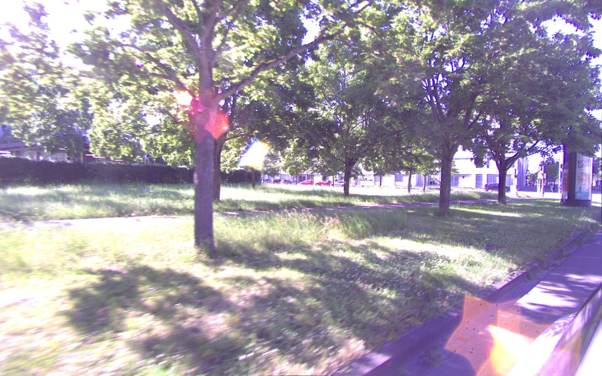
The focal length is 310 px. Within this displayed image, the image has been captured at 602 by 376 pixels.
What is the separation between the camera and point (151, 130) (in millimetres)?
14813

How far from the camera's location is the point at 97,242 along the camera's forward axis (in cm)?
547

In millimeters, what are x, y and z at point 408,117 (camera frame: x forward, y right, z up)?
(10955, 3932, 2282)

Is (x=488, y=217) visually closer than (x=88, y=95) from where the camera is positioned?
No

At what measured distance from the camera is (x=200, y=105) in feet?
18.5

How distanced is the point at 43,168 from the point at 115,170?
514 cm

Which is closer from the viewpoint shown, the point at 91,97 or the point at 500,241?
the point at 500,241

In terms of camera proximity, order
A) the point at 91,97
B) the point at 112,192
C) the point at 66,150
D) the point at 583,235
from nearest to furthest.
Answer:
1. the point at 91,97
2. the point at 583,235
3. the point at 112,192
4. the point at 66,150

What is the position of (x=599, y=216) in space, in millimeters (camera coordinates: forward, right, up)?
(13720, 13342, -1381)

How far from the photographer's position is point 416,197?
21.7 m

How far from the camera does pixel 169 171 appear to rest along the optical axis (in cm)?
3173

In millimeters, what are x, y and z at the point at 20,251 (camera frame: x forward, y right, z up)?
(4720, -4188, -975)

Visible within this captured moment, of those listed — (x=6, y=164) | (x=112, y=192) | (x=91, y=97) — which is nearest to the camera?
(x=91, y=97)

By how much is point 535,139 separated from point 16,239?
19.7 m

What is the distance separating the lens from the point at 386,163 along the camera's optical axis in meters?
27.8

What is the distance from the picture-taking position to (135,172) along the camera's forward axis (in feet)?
95.6

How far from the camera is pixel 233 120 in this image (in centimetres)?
1175

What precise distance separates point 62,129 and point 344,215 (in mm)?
30298

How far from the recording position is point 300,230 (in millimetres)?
6926

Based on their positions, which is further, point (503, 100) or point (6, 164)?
point (6, 164)

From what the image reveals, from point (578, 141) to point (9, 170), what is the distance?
35465mm

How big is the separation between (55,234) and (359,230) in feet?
20.5

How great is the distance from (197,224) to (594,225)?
43.2 ft
